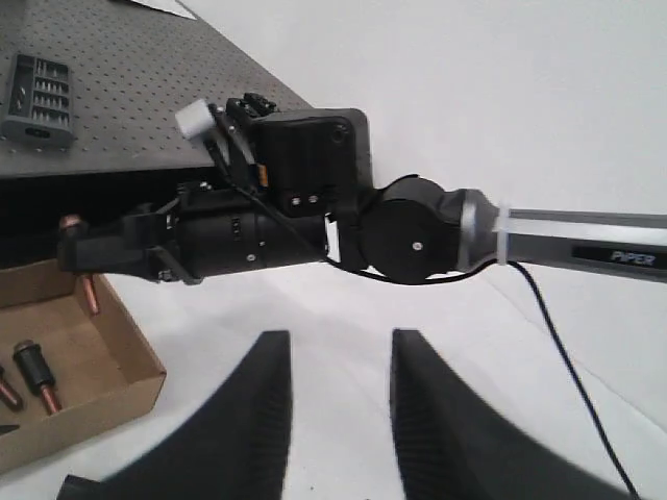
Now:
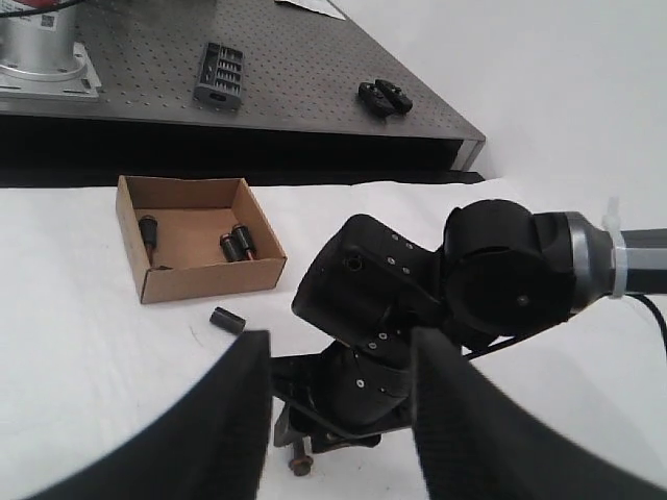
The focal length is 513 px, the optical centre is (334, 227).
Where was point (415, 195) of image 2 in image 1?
hidden
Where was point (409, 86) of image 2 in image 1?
[280, 98]
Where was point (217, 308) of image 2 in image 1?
[67, 477]
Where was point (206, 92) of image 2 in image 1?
[20, 127]
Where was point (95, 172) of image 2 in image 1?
out of view
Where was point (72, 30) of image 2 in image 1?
out of view
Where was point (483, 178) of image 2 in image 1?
hidden
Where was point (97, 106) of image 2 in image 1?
out of view
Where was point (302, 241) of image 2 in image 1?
[182, 322]
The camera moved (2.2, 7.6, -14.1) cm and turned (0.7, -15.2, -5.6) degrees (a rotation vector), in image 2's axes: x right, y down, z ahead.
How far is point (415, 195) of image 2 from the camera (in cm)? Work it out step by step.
Same point in image 1: hidden, so can't triangulate
Estimated depth ≈ 87.5 cm
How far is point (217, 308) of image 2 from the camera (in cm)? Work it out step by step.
Same point in image 1: (67, 477)
Lens distortion: small
Corrected for the turn = (67, 477) rotated by (-0.7, 15.2, 5.6) degrees = (201, 441)
Parallax in y = 441 − 308 = 133 px
Pixels from centre = 441 − 227 = 214 px
Depth = (focal length × move down − pixels from centre × move ahead) / parallax = (513 × 7.6 − 214 × (-14.1)) / 133 = (3898.8 − (-3017.4)) / 133 = 6916.2 / 133 = 52.0 cm
